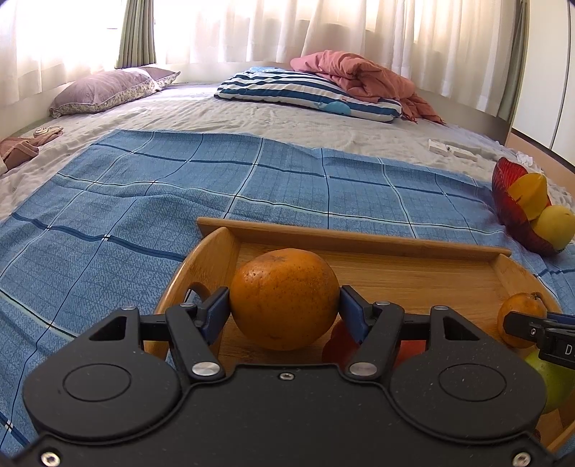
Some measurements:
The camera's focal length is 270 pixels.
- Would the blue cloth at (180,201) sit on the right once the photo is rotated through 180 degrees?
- Yes
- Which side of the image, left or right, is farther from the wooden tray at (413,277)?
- Left
